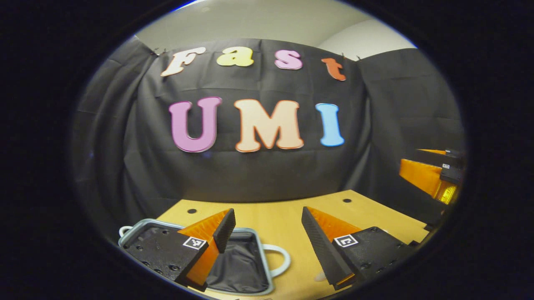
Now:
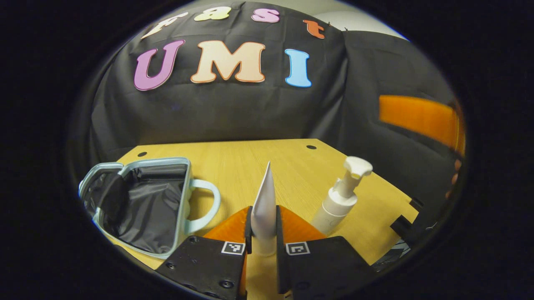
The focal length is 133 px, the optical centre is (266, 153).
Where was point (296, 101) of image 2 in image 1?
[332, 160]
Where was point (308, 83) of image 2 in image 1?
[341, 140]
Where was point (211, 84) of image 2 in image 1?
[256, 152]
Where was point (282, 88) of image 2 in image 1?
[319, 151]
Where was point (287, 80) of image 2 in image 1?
[322, 141]
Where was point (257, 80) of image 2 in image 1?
[297, 146]
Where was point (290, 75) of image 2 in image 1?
[324, 135]
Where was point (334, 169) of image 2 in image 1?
[368, 218]
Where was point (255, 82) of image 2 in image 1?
[295, 148]
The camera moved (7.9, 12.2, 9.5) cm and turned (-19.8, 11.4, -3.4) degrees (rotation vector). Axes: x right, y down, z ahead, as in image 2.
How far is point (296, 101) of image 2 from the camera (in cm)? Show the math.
Same point in image 1: (332, 160)
Lens distortion: too large to triangulate
Depth ≈ 65.3 cm
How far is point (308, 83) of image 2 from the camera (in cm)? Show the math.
Same point in image 1: (341, 140)
Lens distortion: too large to triangulate
Depth ≈ 62.1 cm
